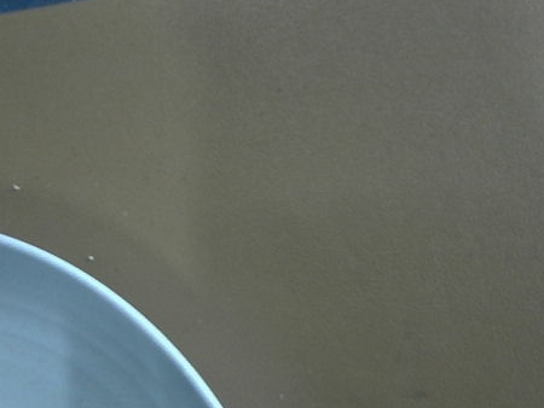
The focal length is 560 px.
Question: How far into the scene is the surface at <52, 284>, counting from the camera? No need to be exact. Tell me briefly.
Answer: Estimated at 154 mm.

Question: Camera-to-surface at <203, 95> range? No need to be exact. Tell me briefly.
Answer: Close to 178 mm.

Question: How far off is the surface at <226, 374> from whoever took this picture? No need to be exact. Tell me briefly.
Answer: Estimated at 166 mm.

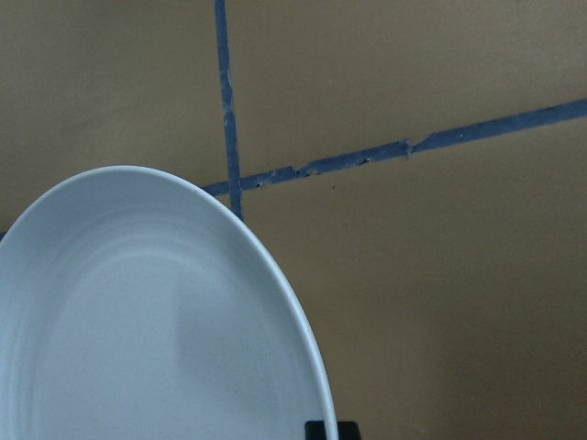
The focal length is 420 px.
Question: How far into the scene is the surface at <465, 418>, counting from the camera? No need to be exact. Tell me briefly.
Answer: Estimated at 233 mm.

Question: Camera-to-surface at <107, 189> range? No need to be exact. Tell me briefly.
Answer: Close to 197 mm.

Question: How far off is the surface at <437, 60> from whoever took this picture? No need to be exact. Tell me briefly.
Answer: Estimated at 266 mm.

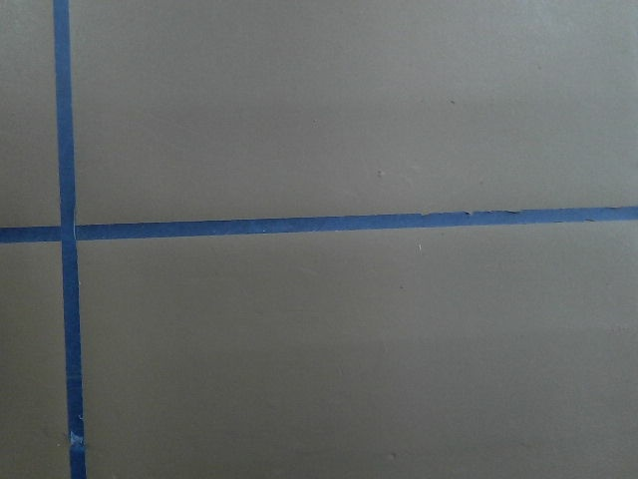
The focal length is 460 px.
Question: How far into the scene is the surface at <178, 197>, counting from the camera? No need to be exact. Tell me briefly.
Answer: Estimated at 308 mm.

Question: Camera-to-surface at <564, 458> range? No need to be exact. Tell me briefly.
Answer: Close to 324 mm.

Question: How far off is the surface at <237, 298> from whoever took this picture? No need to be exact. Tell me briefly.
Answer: Estimated at 310 mm.

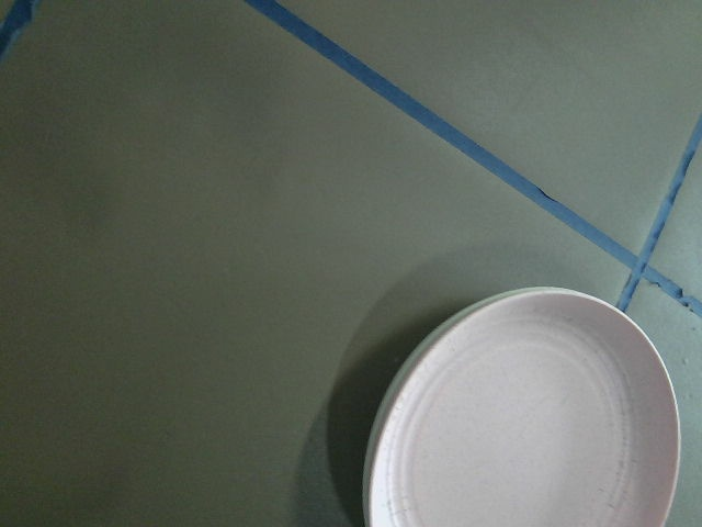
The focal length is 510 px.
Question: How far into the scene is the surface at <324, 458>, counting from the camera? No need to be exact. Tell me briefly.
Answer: Estimated at 286 mm.

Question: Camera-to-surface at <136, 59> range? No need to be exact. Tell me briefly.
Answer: Close to 257 mm.

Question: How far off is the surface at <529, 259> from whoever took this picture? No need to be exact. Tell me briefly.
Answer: Estimated at 327 mm.

